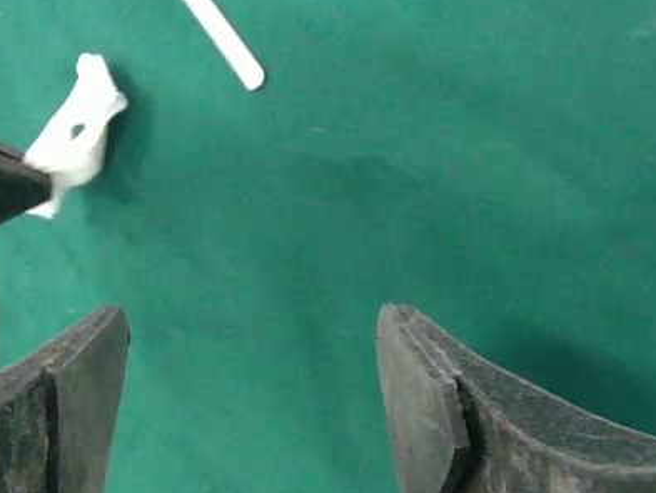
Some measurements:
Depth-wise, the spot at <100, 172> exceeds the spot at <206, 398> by 5 cm.
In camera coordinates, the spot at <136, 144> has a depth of 29 cm.
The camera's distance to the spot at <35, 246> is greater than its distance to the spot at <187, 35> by 11 cm.
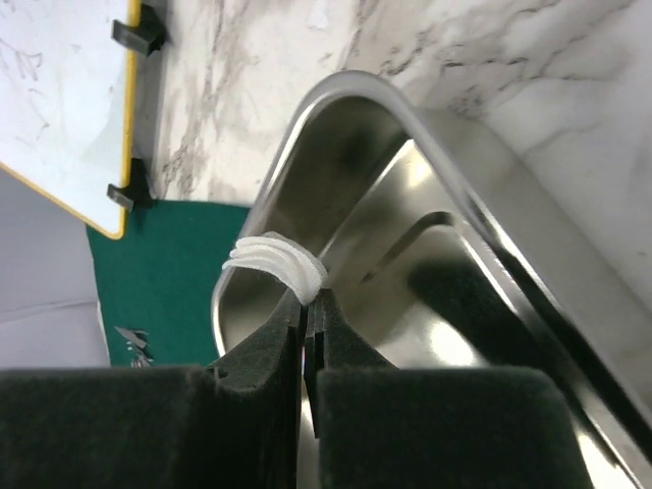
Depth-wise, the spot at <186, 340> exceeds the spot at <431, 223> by 24 cm.
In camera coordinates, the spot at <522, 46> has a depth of 11 cm.
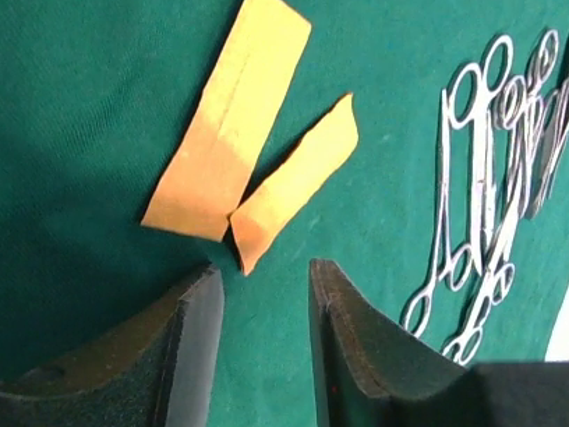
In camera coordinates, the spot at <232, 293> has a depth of 16 cm.
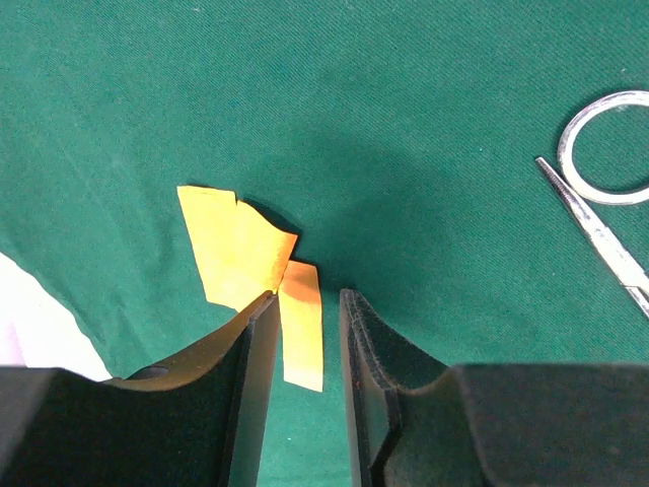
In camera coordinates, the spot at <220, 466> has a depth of 7 cm.
